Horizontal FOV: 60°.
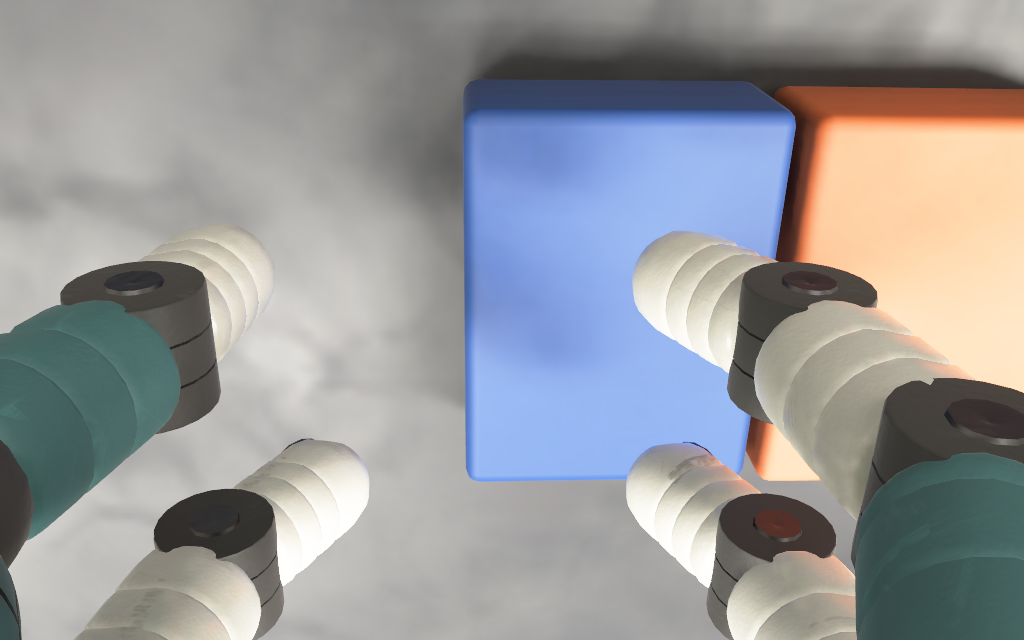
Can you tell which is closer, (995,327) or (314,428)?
(995,327)

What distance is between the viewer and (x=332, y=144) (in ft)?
0.611

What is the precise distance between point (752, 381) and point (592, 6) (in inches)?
3.81

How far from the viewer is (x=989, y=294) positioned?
17.5 cm

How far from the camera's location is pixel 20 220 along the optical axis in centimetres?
19.0

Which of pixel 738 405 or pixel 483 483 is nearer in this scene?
pixel 738 405

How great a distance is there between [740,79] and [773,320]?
94mm

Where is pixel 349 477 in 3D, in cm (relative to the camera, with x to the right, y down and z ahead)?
(-2.5, 2.5, 14.0)

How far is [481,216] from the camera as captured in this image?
0.163 metres

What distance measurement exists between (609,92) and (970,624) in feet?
0.423

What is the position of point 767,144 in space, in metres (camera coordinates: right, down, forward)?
(0.046, -0.031, 0.160)

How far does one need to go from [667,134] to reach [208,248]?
82 mm

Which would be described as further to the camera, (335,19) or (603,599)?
(603,599)

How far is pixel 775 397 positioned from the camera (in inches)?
4.00

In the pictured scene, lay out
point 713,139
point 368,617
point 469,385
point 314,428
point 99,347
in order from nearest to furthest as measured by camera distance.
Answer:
1. point 99,347
2. point 713,139
3. point 469,385
4. point 314,428
5. point 368,617

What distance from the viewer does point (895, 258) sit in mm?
171

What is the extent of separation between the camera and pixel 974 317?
0.582 feet

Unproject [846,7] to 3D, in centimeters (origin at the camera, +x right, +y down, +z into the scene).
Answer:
(6.7, -6.3, 17.9)

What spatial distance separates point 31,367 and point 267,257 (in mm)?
45

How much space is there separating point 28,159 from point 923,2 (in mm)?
185

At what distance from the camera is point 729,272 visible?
0.383 feet

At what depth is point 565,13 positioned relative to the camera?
177mm

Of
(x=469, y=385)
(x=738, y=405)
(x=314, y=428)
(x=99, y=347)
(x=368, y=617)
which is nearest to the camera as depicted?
(x=99, y=347)
